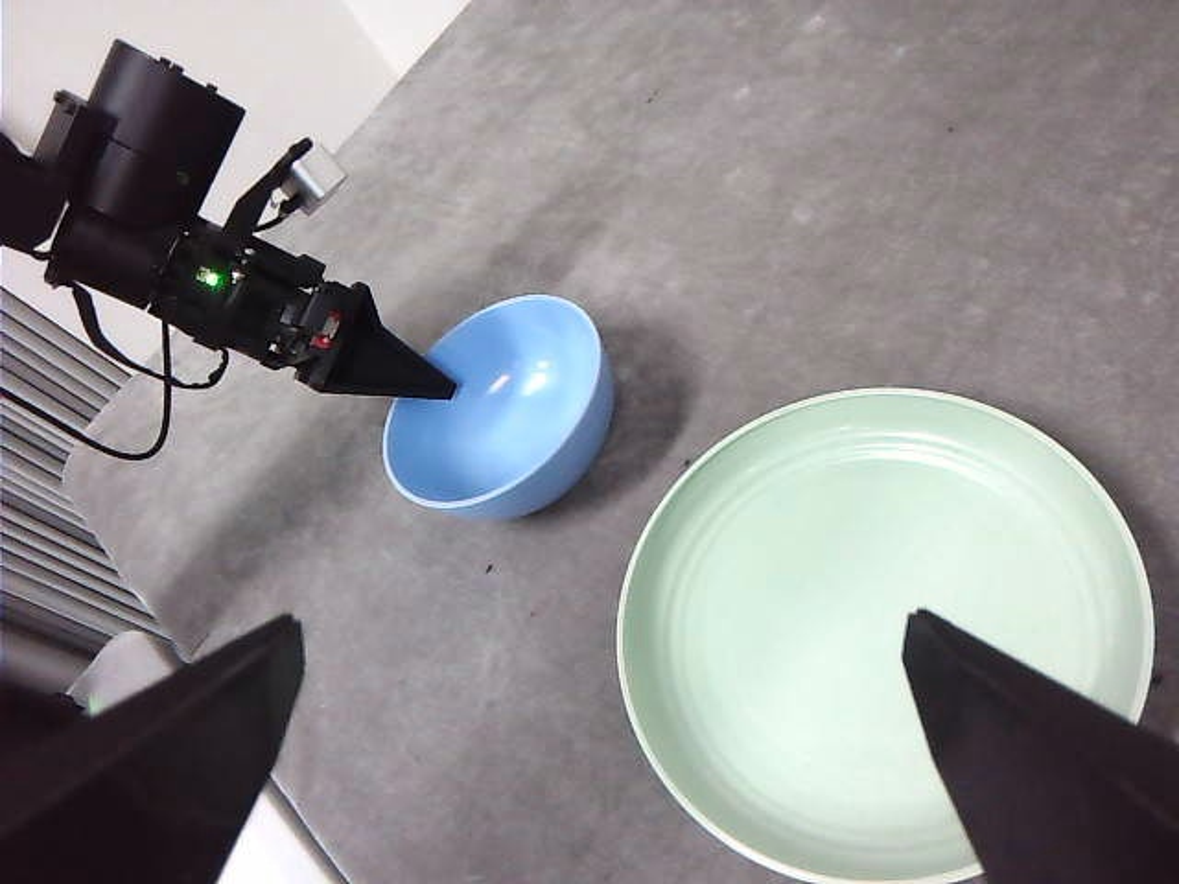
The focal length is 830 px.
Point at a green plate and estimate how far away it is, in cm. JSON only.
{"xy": [857, 507], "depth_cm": 36.5}
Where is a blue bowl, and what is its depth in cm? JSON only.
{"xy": [492, 452], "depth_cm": 48.1}
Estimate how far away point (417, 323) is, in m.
0.600
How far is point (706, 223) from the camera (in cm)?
51.6
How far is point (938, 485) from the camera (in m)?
0.353
